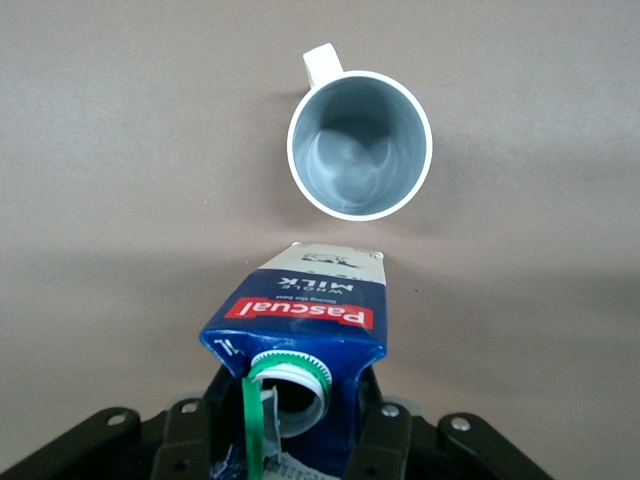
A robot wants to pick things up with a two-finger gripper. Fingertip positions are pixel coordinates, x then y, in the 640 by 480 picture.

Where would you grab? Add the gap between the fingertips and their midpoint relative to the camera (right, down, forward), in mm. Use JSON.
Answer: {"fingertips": [[294, 106], [434, 142]], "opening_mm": 90, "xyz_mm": [26, -75, 242]}

